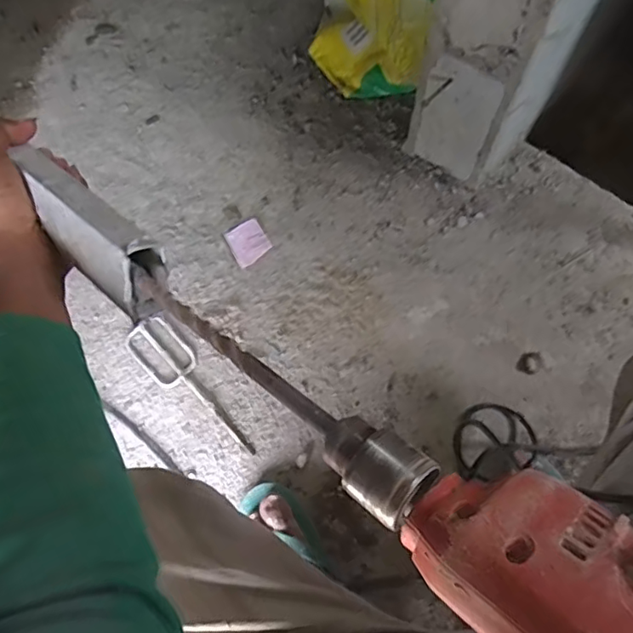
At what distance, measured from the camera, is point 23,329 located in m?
0.33

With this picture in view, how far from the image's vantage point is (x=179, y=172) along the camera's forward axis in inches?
34.62

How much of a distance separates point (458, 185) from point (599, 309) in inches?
10.33

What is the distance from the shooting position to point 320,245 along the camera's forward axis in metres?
0.82

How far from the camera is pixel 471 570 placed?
0.644 feet

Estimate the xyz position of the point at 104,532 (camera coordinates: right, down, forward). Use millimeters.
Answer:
(-99, 100, 263)

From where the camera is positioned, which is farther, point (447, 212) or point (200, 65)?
point (200, 65)

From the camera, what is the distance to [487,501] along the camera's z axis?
209mm

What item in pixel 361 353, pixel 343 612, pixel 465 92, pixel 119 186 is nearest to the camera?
pixel 343 612

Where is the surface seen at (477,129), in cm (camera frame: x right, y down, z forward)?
(21.1, -24.5, 74.1)

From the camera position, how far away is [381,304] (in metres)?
0.79

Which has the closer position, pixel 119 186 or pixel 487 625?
pixel 487 625

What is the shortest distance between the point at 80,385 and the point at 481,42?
55.0 cm

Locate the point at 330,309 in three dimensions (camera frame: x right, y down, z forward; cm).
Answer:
(2.0, -1.0, 78.6)

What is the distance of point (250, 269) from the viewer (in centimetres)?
81.9

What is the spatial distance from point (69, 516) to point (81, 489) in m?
0.02

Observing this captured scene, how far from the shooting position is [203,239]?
0.84 metres

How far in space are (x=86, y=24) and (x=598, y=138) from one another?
926mm

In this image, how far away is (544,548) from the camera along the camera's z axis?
193 millimetres

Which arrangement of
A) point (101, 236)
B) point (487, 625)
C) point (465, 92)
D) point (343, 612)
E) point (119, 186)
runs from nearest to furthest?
point (487, 625) → point (101, 236) → point (343, 612) → point (465, 92) → point (119, 186)

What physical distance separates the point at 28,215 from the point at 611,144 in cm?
99.2

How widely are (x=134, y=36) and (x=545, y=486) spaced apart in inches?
39.67

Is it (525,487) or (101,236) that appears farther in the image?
(101,236)
